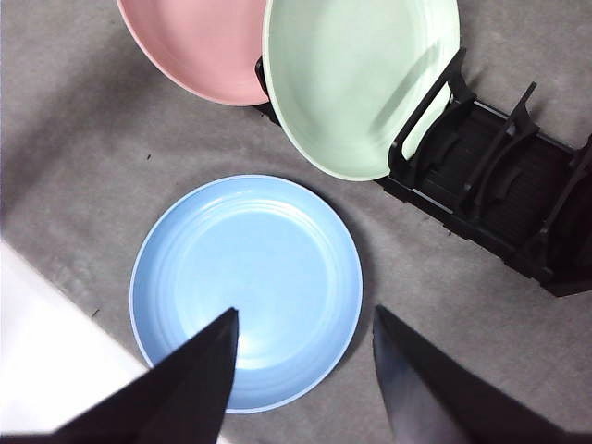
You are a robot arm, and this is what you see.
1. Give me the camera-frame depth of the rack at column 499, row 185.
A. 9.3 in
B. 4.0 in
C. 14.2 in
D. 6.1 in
C
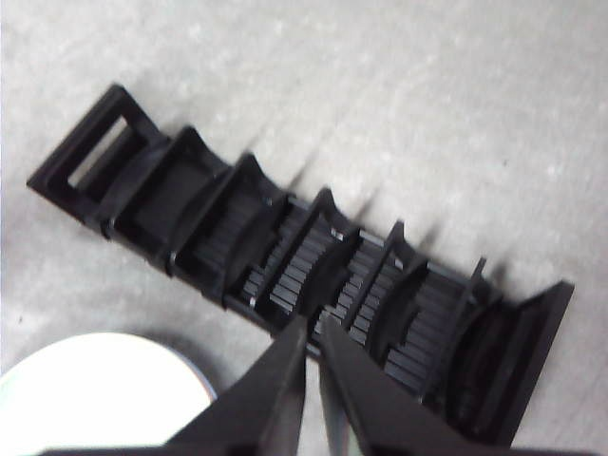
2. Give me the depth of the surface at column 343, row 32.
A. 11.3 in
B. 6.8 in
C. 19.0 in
C
